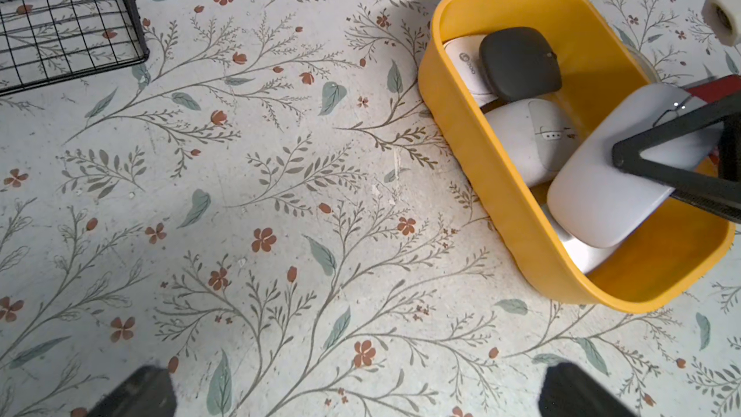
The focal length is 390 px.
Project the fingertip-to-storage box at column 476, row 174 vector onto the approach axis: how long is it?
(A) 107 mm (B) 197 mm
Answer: (B) 197 mm
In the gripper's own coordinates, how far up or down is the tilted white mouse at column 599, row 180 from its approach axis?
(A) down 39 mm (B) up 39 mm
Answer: (A) down 39 mm
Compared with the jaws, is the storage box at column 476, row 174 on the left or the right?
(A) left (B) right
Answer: (B) right
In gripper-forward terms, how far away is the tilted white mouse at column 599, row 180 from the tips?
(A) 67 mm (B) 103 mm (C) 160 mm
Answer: (C) 160 mm
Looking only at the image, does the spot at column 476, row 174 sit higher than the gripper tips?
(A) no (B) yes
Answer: (B) yes
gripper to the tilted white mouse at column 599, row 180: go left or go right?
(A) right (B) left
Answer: (A) right
